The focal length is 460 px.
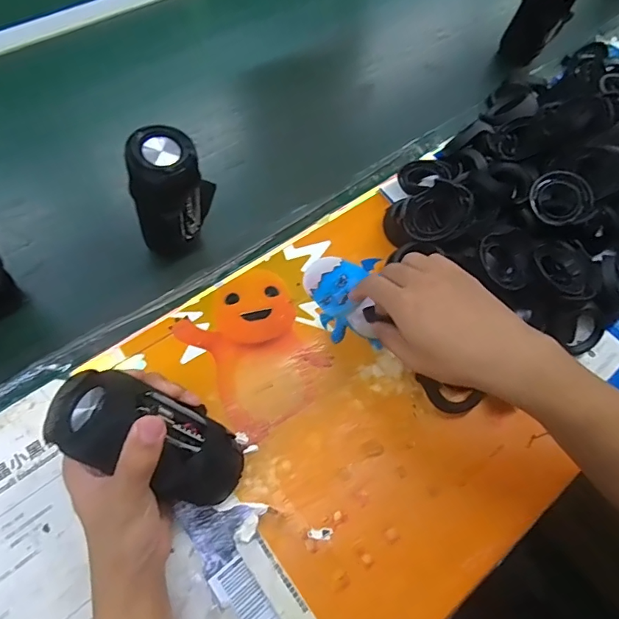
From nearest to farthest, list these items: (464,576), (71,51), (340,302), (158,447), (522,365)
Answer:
1. (158,447)
2. (522,365)
3. (464,576)
4. (340,302)
5. (71,51)

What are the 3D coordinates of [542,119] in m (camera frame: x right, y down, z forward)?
(0.269, -0.220, 0.543)

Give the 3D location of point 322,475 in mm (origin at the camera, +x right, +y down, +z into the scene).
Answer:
(12, 154, 430)

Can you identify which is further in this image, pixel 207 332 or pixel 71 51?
pixel 71 51

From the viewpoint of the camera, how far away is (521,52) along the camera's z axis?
74.2 centimetres

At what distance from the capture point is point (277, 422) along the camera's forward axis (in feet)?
1.472

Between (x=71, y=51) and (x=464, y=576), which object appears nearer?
(x=464, y=576)

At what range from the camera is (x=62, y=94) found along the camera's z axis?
1275mm

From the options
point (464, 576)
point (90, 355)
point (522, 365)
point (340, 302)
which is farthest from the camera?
point (340, 302)

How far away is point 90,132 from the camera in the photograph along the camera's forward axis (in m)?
1.355

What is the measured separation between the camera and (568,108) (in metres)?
0.558

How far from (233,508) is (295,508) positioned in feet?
0.180

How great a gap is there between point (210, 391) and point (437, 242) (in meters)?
0.287

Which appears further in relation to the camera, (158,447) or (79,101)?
(79,101)

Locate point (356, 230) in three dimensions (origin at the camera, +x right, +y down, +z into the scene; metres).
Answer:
(0.057, -0.098, 0.567)

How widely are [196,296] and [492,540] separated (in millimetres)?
371

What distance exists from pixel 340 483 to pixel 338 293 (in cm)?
20.0

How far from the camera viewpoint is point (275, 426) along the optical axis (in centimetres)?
44.6

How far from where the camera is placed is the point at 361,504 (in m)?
0.423

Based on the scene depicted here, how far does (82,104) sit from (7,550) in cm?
129.6

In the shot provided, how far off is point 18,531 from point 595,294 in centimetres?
58.8

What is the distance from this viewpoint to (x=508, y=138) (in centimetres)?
59.4

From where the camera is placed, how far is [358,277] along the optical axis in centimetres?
53.6
